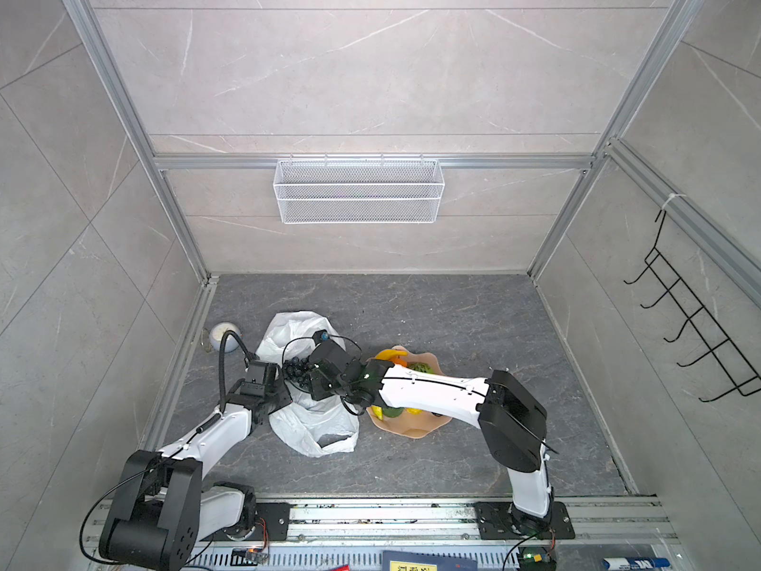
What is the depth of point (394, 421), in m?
0.87
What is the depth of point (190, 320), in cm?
116.5
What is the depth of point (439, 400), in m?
0.54
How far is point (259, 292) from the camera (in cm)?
117.8
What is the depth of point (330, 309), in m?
1.13
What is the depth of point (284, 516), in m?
0.75
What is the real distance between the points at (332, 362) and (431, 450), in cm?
39.8
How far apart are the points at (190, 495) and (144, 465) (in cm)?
6.9
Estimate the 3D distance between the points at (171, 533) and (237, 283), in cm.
89.0
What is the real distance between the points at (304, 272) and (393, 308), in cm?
35.0
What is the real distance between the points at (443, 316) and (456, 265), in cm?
24.8
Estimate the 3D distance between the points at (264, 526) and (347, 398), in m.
0.36
